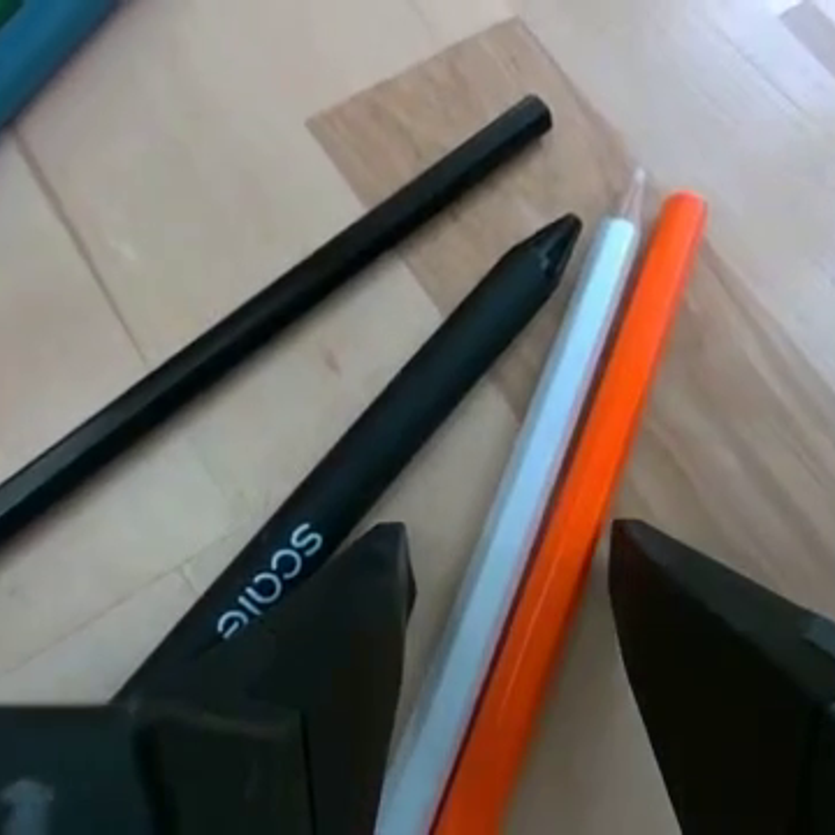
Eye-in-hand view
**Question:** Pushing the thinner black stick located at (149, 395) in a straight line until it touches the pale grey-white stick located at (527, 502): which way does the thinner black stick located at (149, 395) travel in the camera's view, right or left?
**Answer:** right

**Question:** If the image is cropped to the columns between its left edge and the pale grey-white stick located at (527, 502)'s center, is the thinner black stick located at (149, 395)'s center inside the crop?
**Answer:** yes

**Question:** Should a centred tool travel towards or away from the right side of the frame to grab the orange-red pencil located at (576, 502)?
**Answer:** towards

